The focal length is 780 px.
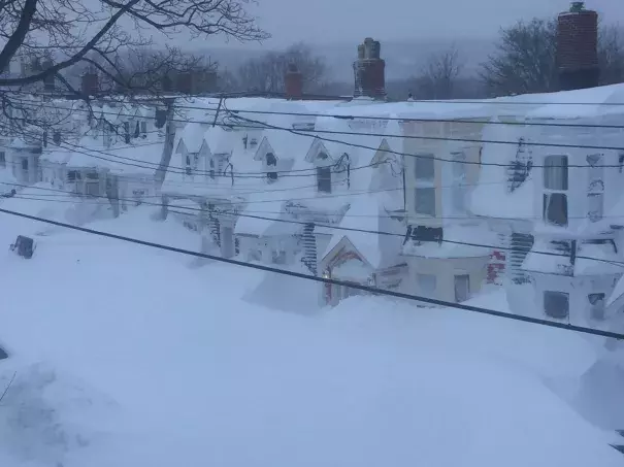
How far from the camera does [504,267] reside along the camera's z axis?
61.9 ft

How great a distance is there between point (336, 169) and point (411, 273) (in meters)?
3.96

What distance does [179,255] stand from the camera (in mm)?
28219

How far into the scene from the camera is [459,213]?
18.9 meters

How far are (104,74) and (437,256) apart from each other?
1066 cm

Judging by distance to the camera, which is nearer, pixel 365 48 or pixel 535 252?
pixel 535 252

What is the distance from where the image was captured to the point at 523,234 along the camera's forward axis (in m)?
18.0

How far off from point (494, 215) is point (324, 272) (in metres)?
5.55

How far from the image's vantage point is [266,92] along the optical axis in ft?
47.2

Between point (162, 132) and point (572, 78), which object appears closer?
point (572, 78)

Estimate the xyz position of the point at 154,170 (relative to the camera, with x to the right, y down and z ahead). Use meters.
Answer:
(-6.40, -2.55, 31.72)

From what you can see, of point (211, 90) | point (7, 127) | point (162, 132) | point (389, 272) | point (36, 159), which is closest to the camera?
point (7, 127)

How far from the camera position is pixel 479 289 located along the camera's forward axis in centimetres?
1922

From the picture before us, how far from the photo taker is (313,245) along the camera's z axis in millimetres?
23297

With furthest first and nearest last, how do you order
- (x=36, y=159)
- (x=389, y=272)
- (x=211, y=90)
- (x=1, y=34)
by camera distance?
(x=36, y=159)
(x=389, y=272)
(x=211, y=90)
(x=1, y=34)

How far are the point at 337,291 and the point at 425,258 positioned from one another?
3.14 m

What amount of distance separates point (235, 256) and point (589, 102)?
14.4 m

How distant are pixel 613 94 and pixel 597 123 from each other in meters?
0.62

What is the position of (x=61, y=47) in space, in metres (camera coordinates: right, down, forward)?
(-3.18, -2.36, 9.93)

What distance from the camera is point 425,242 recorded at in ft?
63.4

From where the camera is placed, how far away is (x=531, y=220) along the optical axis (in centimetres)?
1703

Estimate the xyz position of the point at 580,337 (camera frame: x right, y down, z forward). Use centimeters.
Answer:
(566, 220, 1650)

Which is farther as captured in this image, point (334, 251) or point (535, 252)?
point (334, 251)
